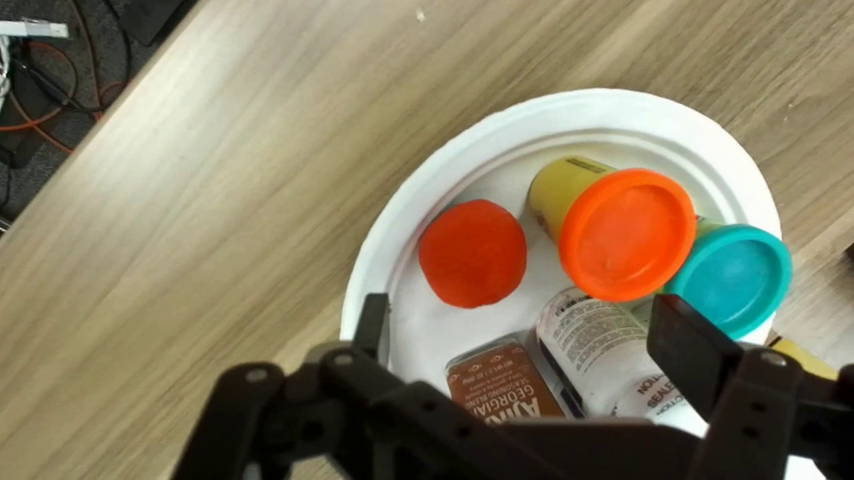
The orange plushie is approximately 1.8 inches in width.
The camera sees the white plate at a depth of 9.5 inches.
The orange plushie appears at a camera distance of 7.8 inches.
